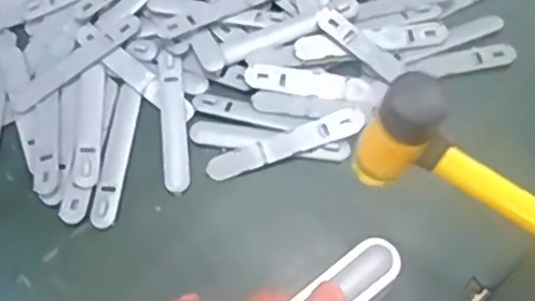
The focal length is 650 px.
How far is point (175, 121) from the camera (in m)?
0.39
